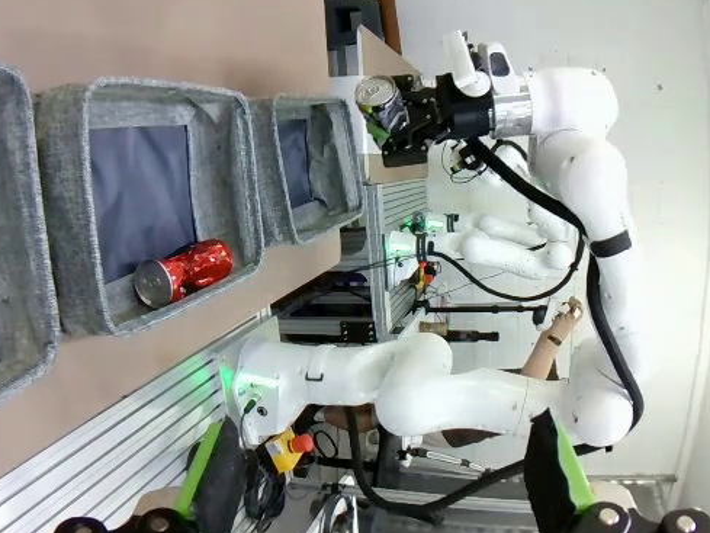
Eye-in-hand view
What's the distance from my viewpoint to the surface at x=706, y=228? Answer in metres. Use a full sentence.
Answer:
Measured from the camera, the surface at x=706, y=228 is 2.910 m away.
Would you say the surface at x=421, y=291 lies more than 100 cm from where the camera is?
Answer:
Yes
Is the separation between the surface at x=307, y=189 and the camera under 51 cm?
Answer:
No
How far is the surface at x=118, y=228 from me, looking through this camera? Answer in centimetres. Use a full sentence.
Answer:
Looking through the camera, the surface at x=118, y=228 is about 50.6 cm away.
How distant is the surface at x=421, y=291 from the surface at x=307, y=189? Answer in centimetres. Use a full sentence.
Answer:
Between the surface at x=307, y=189 and the surface at x=421, y=291, the distance is 167.6 cm.
